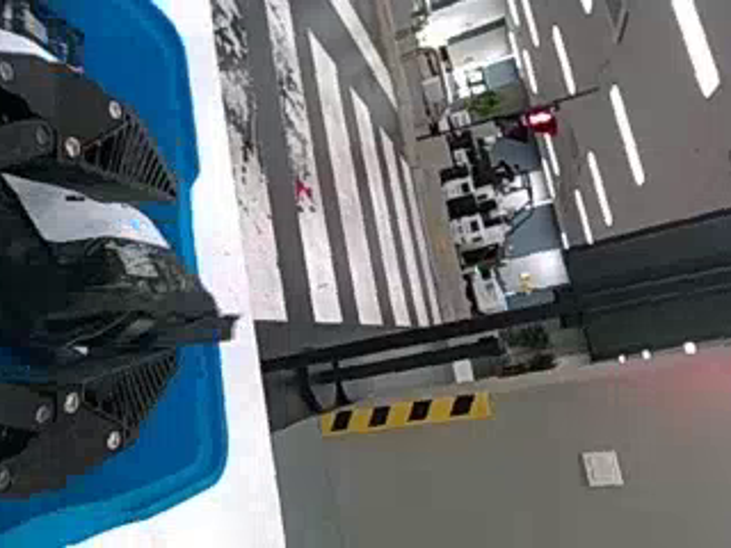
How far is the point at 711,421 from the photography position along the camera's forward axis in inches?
74.68

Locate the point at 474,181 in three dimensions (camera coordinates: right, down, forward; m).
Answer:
(2.042, -1.760, 9.529)

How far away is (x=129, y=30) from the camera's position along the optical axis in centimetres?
33.3

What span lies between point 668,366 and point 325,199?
203.0cm

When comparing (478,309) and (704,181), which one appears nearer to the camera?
(704,181)

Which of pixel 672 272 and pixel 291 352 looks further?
pixel 291 352

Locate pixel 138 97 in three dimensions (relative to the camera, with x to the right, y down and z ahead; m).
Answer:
(-0.162, -0.126, 0.343)

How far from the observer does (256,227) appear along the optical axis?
2.20 metres

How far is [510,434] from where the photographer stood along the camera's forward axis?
82.59 inches

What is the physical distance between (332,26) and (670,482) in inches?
162.45

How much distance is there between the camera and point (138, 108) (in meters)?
0.34

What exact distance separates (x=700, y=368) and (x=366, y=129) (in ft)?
11.37

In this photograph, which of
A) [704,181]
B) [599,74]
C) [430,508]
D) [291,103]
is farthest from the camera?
[599,74]

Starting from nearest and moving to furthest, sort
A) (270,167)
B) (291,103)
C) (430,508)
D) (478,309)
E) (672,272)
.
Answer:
(672,272) < (430,508) < (270,167) < (291,103) < (478,309)

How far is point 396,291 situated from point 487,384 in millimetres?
2079

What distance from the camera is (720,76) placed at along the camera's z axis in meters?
3.71

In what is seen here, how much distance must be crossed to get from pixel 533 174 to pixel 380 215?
649.1 centimetres

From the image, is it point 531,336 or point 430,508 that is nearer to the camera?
point 430,508

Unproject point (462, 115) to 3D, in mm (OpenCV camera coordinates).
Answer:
(1676, -2770, 8715)

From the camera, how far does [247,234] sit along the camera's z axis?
6.930ft

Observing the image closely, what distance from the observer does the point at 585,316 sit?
1.39 m

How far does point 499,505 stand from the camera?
6.776 feet

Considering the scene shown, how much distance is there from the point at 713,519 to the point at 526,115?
18.515 ft
